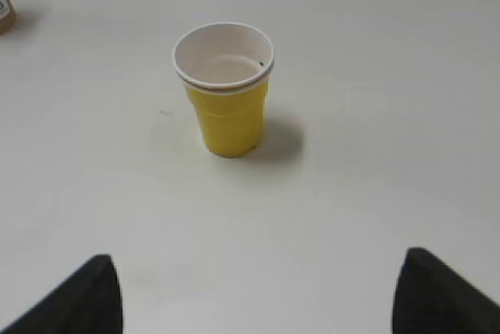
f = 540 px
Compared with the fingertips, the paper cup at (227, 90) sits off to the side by 0.017 m left.
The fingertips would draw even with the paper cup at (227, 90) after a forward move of 0.245 m.
